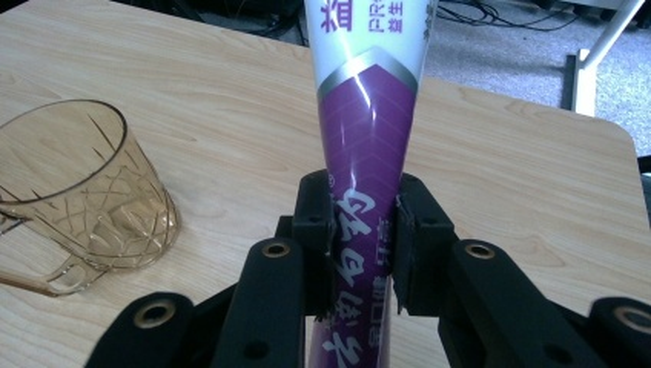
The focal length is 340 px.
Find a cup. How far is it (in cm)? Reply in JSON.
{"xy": [85, 193], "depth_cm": 17.0}
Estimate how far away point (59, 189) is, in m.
0.227
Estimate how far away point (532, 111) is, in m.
0.349
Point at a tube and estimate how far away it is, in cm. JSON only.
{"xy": [369, 34], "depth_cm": 7.7}
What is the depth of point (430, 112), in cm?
34.8
